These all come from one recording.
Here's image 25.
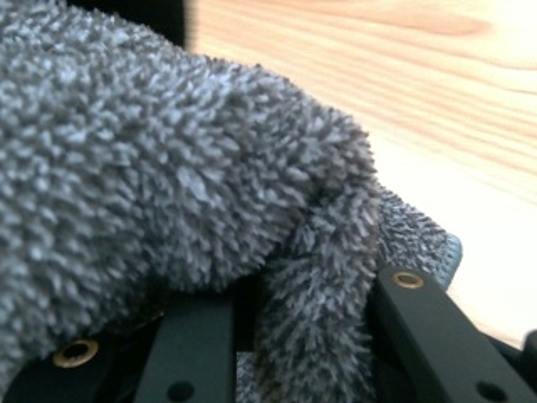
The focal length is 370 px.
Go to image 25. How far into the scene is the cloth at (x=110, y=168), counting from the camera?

About 5.8 centimeters.

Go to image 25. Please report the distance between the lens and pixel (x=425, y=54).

About 13.8 centimeters.

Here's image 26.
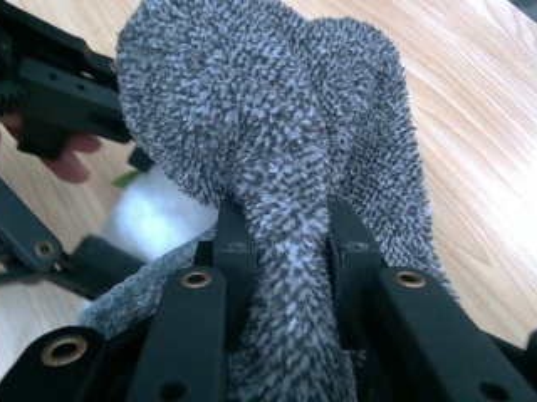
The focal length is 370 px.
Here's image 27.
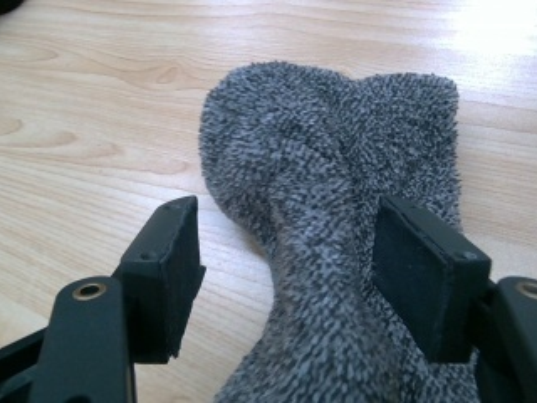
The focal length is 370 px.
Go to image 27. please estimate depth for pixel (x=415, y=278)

About 8.1 centimeters.

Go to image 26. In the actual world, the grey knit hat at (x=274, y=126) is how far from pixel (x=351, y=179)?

About 4.6 centimeters.

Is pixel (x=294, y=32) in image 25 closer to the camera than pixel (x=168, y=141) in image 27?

Yes.

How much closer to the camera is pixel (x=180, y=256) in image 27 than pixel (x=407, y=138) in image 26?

5.4 centimeters.

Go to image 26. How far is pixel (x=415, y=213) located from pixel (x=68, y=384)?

About 10.7 centimeters.

